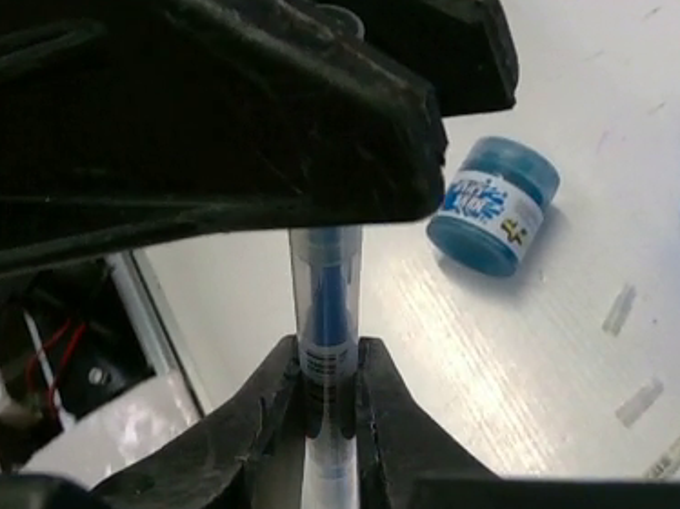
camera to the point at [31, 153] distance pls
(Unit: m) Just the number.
0.095
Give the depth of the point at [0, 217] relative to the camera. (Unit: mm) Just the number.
105
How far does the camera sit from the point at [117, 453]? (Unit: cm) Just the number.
48.9
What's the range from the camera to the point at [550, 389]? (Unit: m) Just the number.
0.444
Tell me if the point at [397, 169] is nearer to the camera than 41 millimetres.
nope
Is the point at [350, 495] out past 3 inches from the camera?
yep
